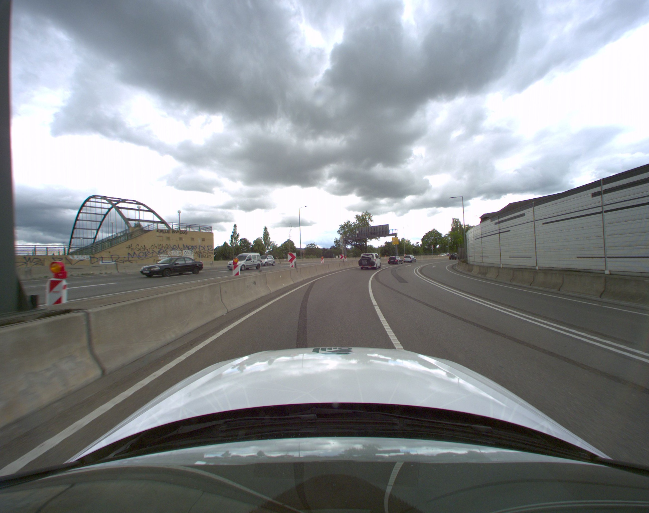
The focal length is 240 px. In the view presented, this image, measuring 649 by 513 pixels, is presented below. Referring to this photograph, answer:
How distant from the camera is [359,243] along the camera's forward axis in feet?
253

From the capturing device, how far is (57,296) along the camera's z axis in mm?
9242

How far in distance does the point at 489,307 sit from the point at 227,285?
26.1ft

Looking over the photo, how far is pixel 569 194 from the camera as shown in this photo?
1254cm

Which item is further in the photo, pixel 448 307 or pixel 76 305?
pixel 448 307

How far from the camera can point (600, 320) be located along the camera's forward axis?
602 cm

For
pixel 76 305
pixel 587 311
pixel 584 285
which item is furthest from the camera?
pixel 584 285

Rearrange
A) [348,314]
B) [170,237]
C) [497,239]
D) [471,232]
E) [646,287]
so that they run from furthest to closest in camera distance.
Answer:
[471,232], [170,237], [497,239], [646,287], [348,314]

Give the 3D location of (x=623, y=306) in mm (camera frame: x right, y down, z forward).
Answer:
(9463, 1631, 7803)

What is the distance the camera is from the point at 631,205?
961cm

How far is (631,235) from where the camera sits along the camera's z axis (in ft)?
31.6

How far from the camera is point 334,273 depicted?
21.1m

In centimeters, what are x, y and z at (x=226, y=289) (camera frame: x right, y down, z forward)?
(-293, 97, 695)

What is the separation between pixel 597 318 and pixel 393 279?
415 inches

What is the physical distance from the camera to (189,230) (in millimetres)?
30033

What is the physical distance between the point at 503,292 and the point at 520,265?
28.2ft

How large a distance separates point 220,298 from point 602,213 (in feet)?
52.1

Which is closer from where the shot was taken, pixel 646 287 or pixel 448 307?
pixel 448 307

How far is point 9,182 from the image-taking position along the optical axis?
9.14 feet

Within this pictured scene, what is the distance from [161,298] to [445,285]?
12.8 m

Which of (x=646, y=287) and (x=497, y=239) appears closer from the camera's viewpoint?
(x=646, y=287)

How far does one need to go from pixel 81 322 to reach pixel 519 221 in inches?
861

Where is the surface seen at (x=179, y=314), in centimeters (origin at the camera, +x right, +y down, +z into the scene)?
(-299, 117, 485)
